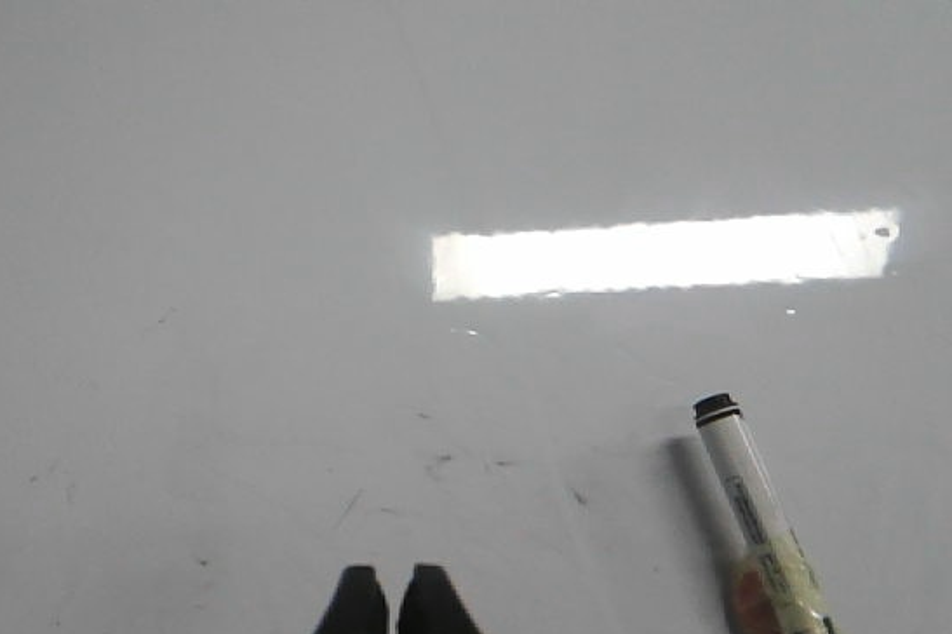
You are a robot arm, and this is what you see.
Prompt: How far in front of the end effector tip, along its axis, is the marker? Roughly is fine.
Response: 14 centimetres

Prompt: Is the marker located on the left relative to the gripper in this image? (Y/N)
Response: N

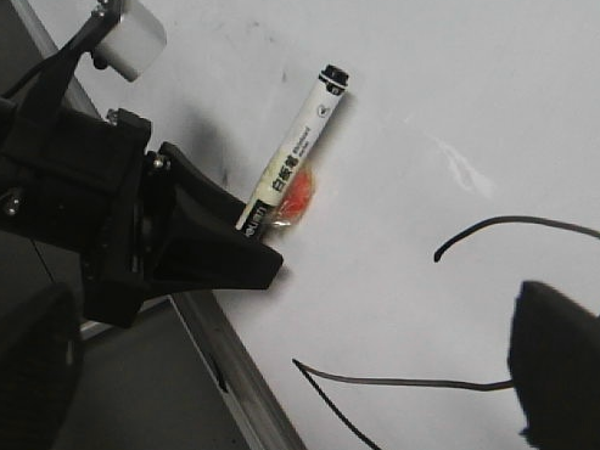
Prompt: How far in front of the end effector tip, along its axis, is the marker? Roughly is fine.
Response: 20 centimetres

